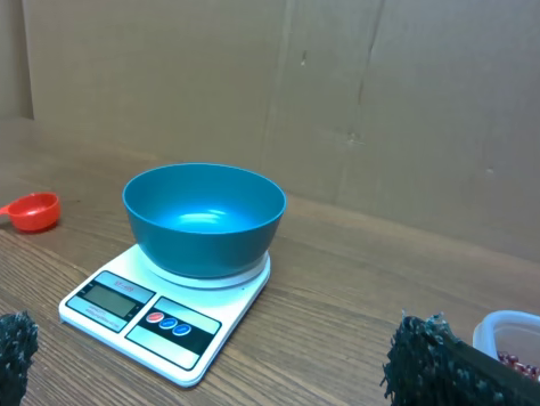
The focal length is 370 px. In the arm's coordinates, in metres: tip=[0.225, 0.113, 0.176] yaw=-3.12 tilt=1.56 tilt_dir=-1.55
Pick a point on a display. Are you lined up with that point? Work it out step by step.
Display: at (101, 297)
Where the gripper would land if lowered straight down: below the image
Error right in the image ≈ -0.098 m
Error up in the image ≈ 0.205 m
Image right, in the arm's axes = (cos(yaw), sin(yaw)) = (cos(-3.12), sin(-3.12)) = (-1.000, -0.022)
Image up, in the arm's axes = (-sin(yaw), cos(yaw)) = (0.022, -1.000)
Move = error right × image right + error up × image up = -0.098 × (-1.000, -0.022) + 0.205 × (0.022, -1.000) = (0.103, -0.203) m
Target = tip + move = (0.225, 0.113) + (0.103, -0.203) = (0.328, -0.090) m
Length of the move = √(0.103² + (-0.203)²) = 0.228 m
Lined up (within 0.02 m)? 0.228 ≥ 0.02, so no
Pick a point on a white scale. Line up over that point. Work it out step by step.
White scale: at (165, 316)
Where the gripper would land if lowered straight down: below the image
Error right in the image ≈ -0.034 m
Error up in the image ≈ 0.185 m
Image right, in the arm's axes = (cos(yaw), sin(yaw)) = (cos(-3.12), sin(-3.12)) = (-1.000, -0.022)
Image up, in the arm's axes = (-sin(yaw), cos(yaw)) = (0.022, -1.000)
Move = error right × image right + error up × image up = -0.034 × (-1.000, -0.022) + 0.185 × (0.022, -1.000) = (0.038, -0.184) m
Target = tip + move = (0.225, 0.113) + (0.038, -0.184) = (0.263, -0.071) m
Length of the move = √(0.038² + (-0.184)²) = 0.188 m
Lined up before moving (within 0.02 m)? 0.188 ≥ 0.02, so no
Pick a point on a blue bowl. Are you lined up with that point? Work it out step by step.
Blue bowl: at (205, 208)
Where the gripper would land if lowered straight down: below the image
Error right in the image ≈ -0.007 m
Error up in the image ≈ 0.341 m
Image right, in the arm's axes = (cos(yaw), sin(yaw)) = (cos(-3.12), sin(-3.12)) = (-1.000, -0.022)
Image up, in the arm's axes = (-sin(yaw), cos(yaw)) = (0.022, -1.000)
Move = error right × image right + error up × image up = -0.007 × (-1.000, -0.022) + 0.341 × (0.022, -1.000) = (0.015, -0.341) m
Target = tip + move = (0.225, 0.113) + (0.015, -0.341) = (0.240, -0.228) m
Length of the move = √(0.015² + (-0.341)²) = 0.341 m
Lined up (within 0.02 m)? 0.341 ≥ 0.02, so no
